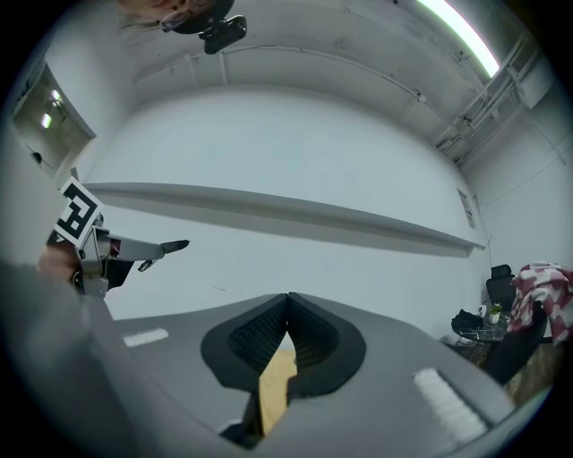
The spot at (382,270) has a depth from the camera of 74.3 cm.
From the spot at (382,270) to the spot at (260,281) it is 75.0 cm.
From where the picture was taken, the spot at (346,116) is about 103.9 cm away.
